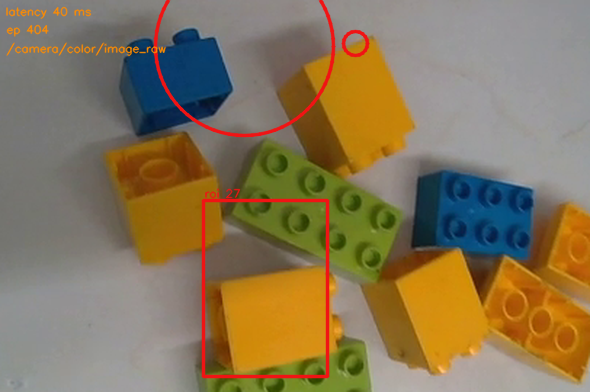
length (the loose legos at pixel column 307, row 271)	46 mm.
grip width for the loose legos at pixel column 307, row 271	31 mm.
